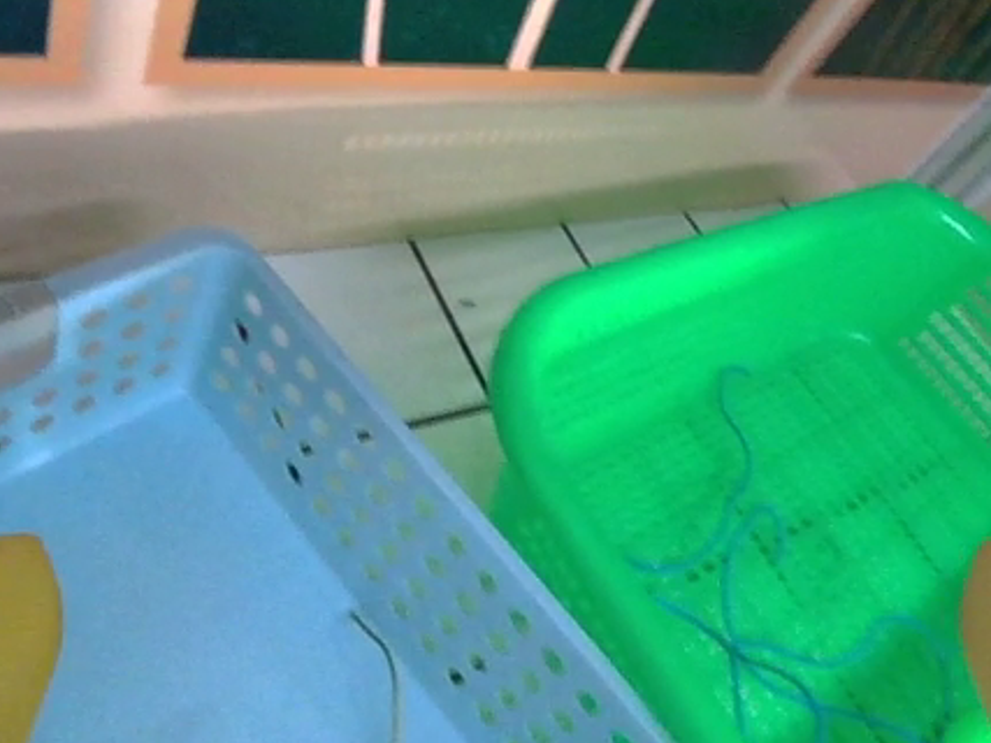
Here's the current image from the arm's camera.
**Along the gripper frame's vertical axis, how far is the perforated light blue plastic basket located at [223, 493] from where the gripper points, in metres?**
The gripper's vertical error to the perforated light blue plastic basket located at [223, 493], expressed in its own frame, is 0.156 m down.

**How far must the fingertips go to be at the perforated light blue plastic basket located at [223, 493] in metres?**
The distance from the fingertips to the perforated light blue plastic basket located at [223, 493] is 0.266 m.

